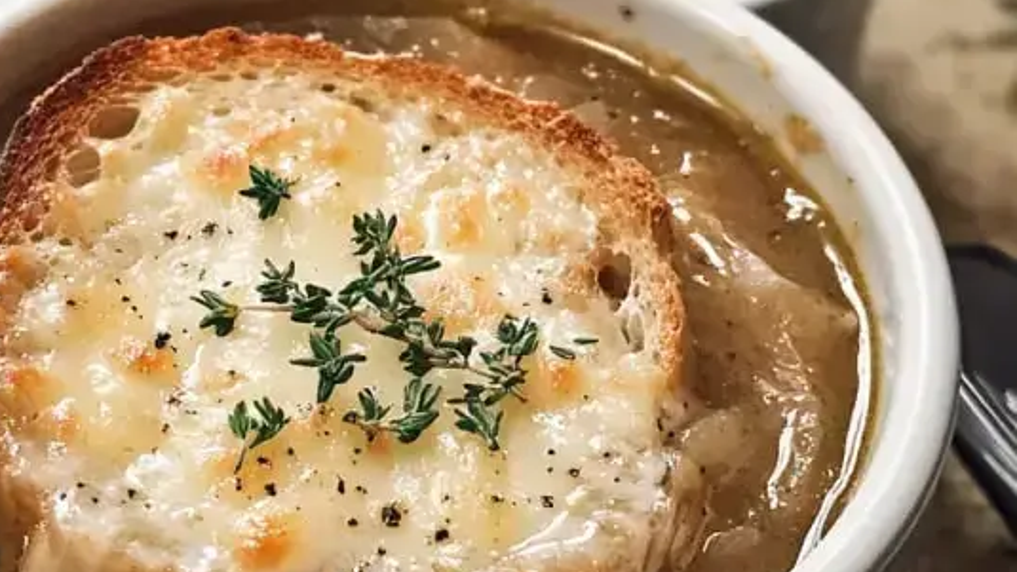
Give me the depth of the fresh thyme sprig at <384, 320>. [centimeters] Digits only.
30.4
Let me know whether the fresh thyme sprig at <384, 320> exceeds 0.95 centimeters in width.
Yes.
I'm trying to figure out if the bread crust at <286, 52> or the browned cheese on bread at <326, 485> is closer to the camera. Which?
browned cheese on bread
